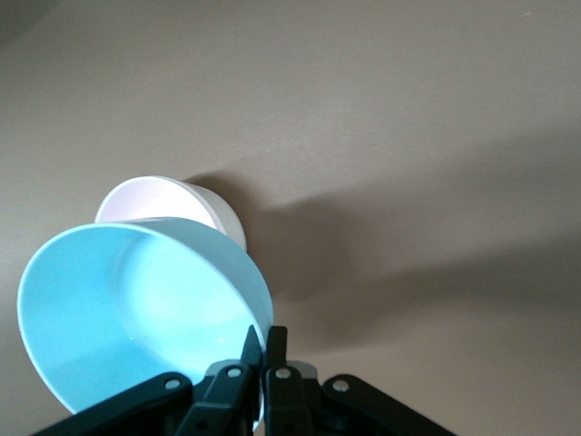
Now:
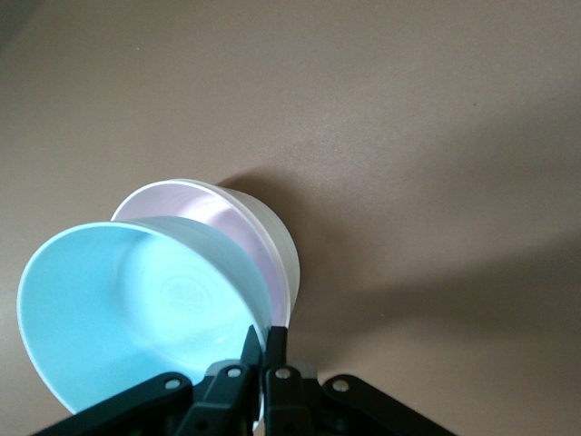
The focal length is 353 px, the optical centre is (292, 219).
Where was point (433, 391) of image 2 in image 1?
[338, 346]
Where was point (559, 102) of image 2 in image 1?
[431, 147]
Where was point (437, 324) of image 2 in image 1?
[344, 297]
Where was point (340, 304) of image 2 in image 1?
[277, 279]
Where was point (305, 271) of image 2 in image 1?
[252, 252]
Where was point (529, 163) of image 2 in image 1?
[410, 187]
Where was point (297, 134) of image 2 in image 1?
[253, 148]
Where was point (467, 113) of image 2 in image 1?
[372, 147]
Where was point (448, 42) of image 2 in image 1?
[363, 95]
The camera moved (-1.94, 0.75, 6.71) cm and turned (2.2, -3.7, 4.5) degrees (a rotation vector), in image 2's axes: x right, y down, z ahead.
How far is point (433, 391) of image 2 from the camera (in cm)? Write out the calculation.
Same point in image 1: (338, 346)
Lens distortion: small
Corrected for the turn = (338, 346) rotated by (-2.2, 3.7, -4.5) degrees = (373, 358)
Disparity in x = 373 - 433 = -60 px
Pixels from centre = 373 - 292 = 81 px
Depth = (focal length * move right - pixels from centre * move ahead) / disparity = (353 * (-1.94) - 81 * 6.71) / (-60) = (-684.82 - 543.51) / (-60) = -1228.33 / (-60) = 20.5 cm
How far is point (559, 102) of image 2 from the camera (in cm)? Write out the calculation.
Same point in image 1: (431, 147)
Lens distortion: small
Corrected for the turn = (431, 147) rotated by (-2.2, 3.7, -4.5) degrees = (451, 147)
Disparity in x = 451 - 559 = -108 px
Pixels from centre = 451 - 292 = 159 px
Depth = (focal length * move right - pixels from centre * move ahead) / disparity = (353 * (-1.94) - 159 * 6.71) / (-108) = (-684.82 - 1066.89) / (-108) = -1751.71 / (-108) = 16.2 cm
